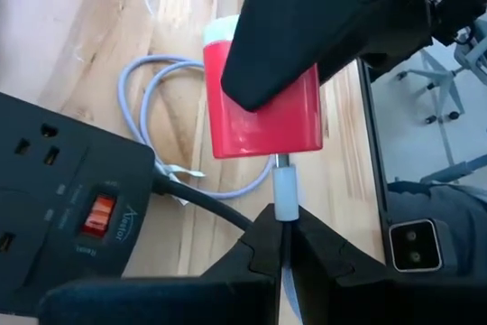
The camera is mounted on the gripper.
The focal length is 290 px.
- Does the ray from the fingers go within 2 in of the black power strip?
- No
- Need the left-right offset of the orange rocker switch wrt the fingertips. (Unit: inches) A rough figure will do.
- Left by 4 in
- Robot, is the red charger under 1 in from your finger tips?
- No
